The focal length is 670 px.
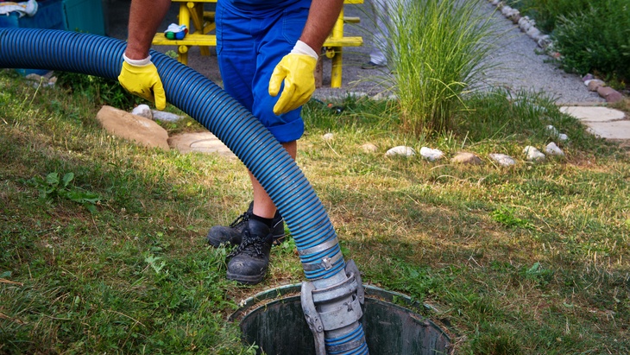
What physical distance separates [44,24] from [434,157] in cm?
354

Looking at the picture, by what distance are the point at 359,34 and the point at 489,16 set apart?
11.9 feet

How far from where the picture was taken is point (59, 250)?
2.41 meters

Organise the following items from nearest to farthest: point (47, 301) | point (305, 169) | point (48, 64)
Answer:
point (47, 301)
point (48, 64)
point (305, 169)

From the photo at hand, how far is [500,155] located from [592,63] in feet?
10.1

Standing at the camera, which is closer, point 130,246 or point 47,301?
point 47,301

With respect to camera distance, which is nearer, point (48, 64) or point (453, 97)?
point (48, 64)

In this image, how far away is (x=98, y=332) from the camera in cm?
199

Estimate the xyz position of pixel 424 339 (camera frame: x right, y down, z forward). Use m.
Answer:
(0.40, 0.59, 2.45)

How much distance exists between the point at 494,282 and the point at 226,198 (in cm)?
143

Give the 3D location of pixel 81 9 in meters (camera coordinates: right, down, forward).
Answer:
(-2.28, -1.64, 6.50)

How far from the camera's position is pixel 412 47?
4.30 meters

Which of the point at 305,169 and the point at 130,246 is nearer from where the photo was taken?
the point at 130,246

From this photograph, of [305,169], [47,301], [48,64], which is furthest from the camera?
[305,169]

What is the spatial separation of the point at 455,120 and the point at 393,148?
0.61 m

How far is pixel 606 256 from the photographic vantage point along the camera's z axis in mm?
2986

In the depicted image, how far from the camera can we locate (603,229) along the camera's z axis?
128 inches

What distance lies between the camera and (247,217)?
2.86 m

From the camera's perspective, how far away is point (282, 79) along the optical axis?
224cm

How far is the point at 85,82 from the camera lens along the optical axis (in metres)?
4.79

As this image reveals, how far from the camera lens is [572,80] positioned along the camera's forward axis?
6652mm

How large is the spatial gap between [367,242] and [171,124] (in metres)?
2.31

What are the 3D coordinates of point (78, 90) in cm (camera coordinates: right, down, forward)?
(-169, -62, 476)
